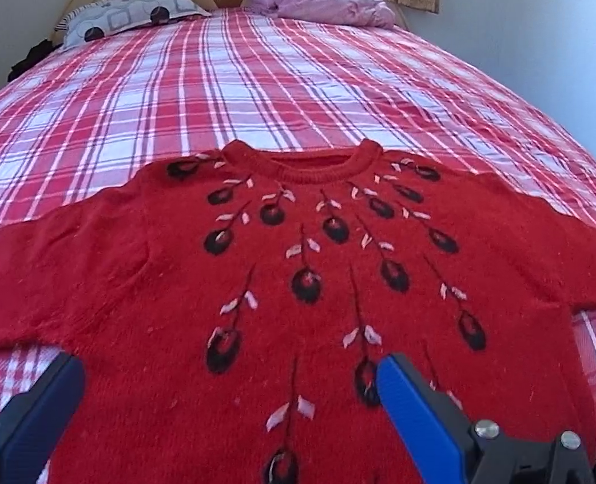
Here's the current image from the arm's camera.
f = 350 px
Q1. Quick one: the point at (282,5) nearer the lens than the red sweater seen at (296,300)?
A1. No

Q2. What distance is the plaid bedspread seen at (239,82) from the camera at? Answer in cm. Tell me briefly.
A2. Close to 55.3 centimetres.

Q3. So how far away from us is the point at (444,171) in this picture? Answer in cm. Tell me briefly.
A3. Close to 35.9 centimetres.

